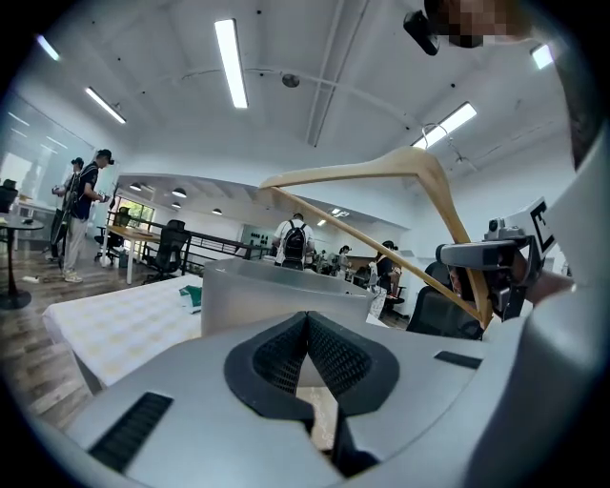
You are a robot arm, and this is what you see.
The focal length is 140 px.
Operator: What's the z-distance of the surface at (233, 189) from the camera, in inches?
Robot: 184.9in
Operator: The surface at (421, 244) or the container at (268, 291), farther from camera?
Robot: the surface at (421, 244)
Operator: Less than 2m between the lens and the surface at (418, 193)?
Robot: no
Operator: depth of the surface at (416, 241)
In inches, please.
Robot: 132.2in
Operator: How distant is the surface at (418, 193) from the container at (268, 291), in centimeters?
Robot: 491.6cm
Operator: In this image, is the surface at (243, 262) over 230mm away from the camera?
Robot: yes
